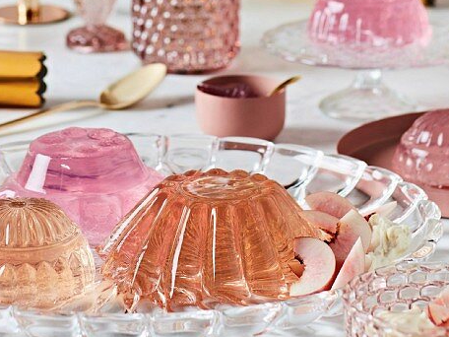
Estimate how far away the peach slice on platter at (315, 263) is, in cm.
167.8
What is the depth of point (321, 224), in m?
1.72
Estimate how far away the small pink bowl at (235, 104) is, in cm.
198.2
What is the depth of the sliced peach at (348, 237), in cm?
170.4
